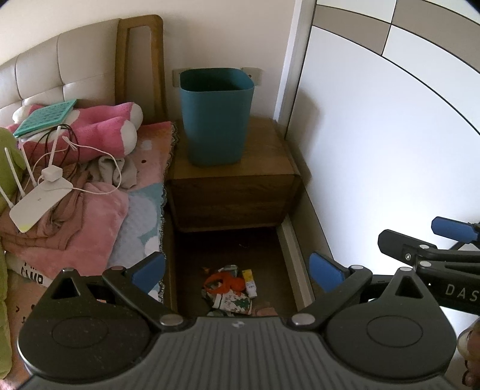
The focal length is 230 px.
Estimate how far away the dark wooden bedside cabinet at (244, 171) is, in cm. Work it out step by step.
Actual size ~ 45.8 cm
Opposite edges: (166, 177), (297, 168)
Apparent size = sqrt((297 - 166)**2 + (177 - 168)**2) = 131 px
Distance from the camera = focal length * actual size / apparent size = 230 * 45.8 / 131 = 80.4 cm
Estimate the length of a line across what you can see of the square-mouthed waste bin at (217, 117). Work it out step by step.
Actual size ~ 19.3 cm
Opposite edges: (182, 117), (249, 115)
Apparent size = sqrt((249 - 182)**2 + (117 - 115)**2) = 67 px
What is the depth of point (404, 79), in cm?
32.4
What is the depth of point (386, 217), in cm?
46.2
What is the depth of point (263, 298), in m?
0.90
